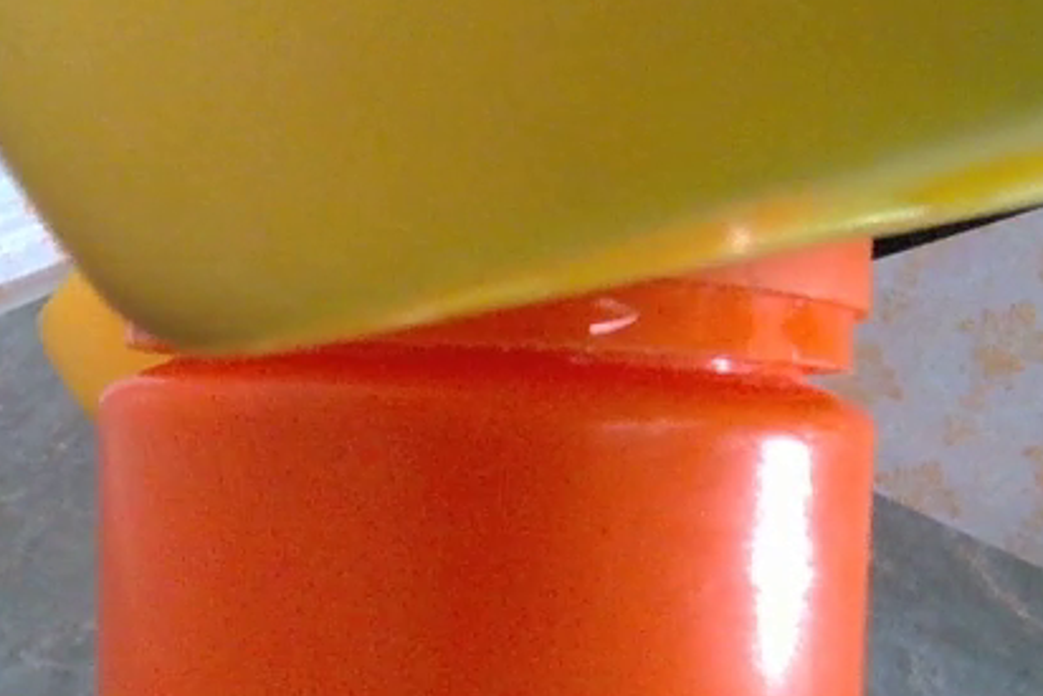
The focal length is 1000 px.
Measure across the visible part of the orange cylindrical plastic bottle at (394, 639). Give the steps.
True size ≈ 4.8 cm
Edge pixels: (99, 639), (864, 639)
Apparent size = 864 − 99 = 765 px
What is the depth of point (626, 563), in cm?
5.1
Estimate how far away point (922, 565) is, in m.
0.57
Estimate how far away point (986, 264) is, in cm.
60.1
